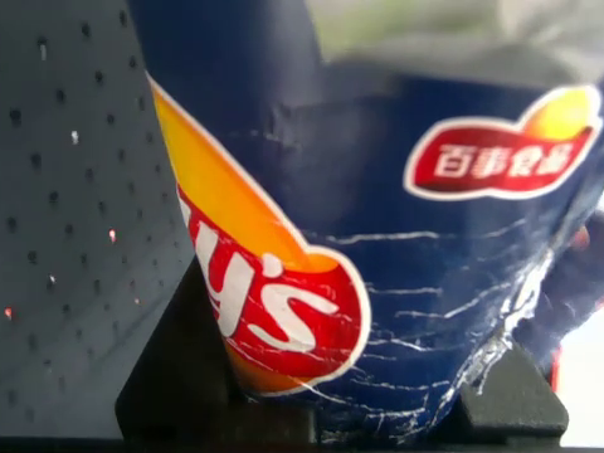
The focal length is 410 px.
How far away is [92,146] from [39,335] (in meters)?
0.115

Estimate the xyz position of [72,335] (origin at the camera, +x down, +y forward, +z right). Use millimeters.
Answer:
(70, 255, -147)

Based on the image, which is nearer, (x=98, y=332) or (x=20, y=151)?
(x=20, y=151)

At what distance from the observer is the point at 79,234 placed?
23.7cm

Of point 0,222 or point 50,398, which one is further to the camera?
point 50,398

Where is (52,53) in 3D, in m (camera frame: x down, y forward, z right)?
(-0.083, 0.191, -0.120)

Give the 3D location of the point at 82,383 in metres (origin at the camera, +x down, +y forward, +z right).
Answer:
(0.108, 0.273, -0.151)

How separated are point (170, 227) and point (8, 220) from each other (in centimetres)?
12.3

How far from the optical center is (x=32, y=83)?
18.7 cm

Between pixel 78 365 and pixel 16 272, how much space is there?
90 millimetres

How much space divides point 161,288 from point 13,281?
5.00 inches

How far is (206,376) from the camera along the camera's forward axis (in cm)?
7.1

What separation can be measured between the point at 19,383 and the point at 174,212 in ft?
0.483

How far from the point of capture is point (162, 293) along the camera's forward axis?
0.329 meters

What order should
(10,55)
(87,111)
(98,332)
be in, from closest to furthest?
(10,55)
(87,111)
(98,332)

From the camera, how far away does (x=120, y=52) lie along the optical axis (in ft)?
0.738

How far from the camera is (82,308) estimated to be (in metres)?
0.256

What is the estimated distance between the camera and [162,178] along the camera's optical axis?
0.287m

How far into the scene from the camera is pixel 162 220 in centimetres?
30.1

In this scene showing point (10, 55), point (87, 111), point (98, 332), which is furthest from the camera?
point (98, 332)

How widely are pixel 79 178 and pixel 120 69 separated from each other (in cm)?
6.5

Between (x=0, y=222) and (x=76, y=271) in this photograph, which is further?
(x=76, y=271)

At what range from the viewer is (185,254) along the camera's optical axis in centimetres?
34.1
